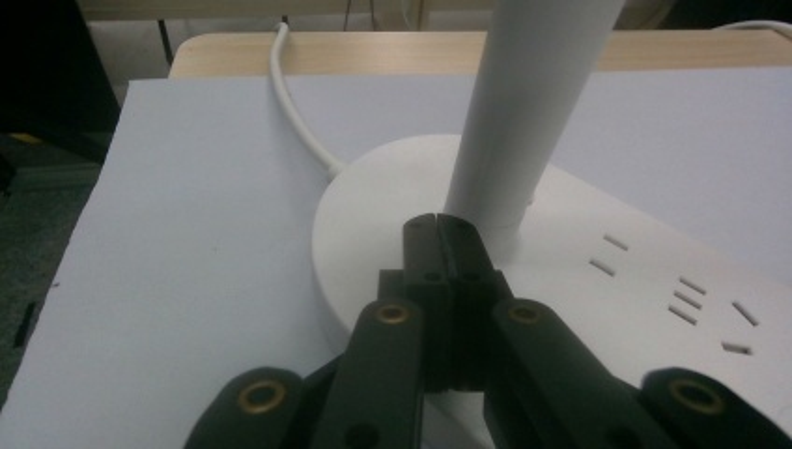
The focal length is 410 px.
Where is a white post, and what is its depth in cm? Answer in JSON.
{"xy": [548, 32], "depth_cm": 7.1}
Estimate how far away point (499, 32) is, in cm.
7.7
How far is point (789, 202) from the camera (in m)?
0.196
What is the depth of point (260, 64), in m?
0.277
